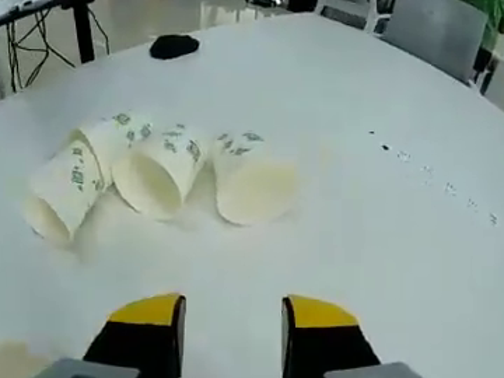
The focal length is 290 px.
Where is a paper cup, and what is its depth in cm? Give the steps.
Location: (153, 177)
Opposite edges: (130, 151), (192, 184)
Size in the image = sqrt((192 - 130)**2 + (184 - 151)**2) = 70 px
True size ~ 5.9 cm
Depth = focal length * true size / size in the image = 290 * 5.9 / 70 = 24.4 cm
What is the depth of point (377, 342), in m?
0.18
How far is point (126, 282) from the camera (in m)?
0.21
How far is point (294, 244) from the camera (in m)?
0.26
